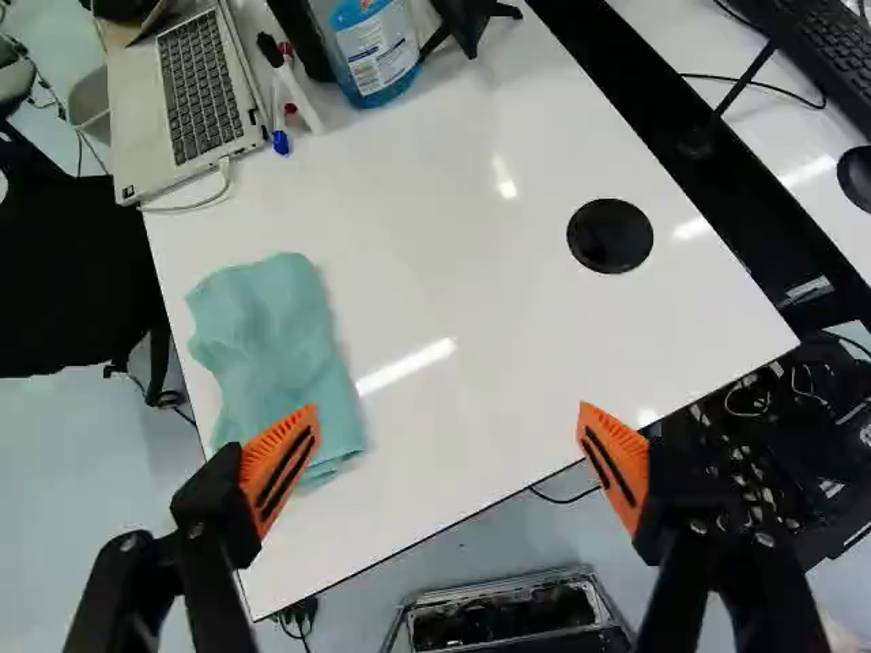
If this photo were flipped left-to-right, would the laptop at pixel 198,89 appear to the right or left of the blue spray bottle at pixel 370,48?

right

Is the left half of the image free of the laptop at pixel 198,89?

no

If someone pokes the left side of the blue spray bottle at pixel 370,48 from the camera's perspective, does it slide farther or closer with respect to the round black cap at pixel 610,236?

closer

